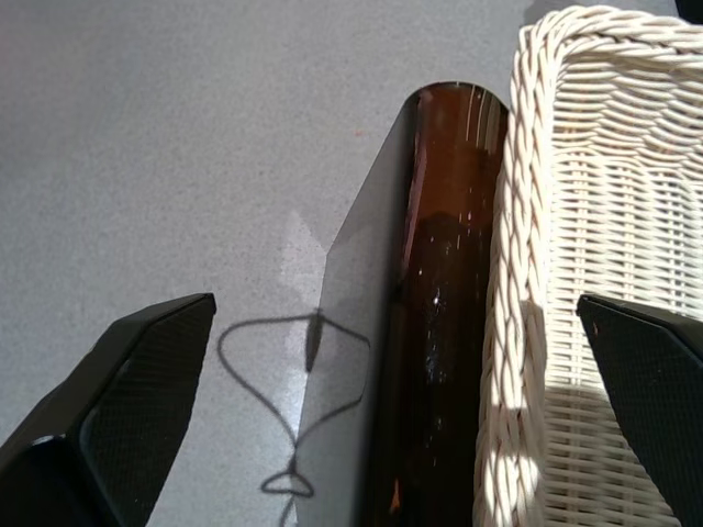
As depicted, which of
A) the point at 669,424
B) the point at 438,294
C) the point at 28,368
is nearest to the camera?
the point at 669,424

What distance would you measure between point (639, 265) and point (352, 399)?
156 mm

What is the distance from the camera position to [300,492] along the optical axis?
1.625 ft

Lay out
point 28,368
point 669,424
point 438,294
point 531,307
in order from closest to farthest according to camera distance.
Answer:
point 669,424
point 531,307
point 438,294
point 28,368

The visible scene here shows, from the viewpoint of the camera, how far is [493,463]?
0.421ft

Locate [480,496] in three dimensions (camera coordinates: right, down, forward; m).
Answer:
(0.040, 0.071, 0.131)

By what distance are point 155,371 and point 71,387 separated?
0.016m

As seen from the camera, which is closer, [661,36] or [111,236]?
[661,36]

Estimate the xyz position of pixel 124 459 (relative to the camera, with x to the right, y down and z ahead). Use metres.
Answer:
(-0.037, 0.032, 0.071)

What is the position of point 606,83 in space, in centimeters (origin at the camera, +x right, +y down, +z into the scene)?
(10.3, -7.3, 16.9)

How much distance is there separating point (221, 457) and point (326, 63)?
55.4 cm

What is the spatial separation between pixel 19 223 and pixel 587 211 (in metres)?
0.677

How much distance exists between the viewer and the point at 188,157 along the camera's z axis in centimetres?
59.9

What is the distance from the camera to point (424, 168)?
0.208 metres

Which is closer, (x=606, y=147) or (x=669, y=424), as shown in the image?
(x=669, y=424)

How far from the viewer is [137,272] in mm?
560

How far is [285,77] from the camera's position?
0.627 meters

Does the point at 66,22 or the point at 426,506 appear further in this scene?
the point at 66,22

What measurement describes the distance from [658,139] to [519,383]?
0.140 m

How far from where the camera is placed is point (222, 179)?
0.591m

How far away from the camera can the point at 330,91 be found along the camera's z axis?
2.033 feet

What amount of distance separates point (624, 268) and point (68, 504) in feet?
0.726

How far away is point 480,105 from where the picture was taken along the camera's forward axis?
0.210 meters
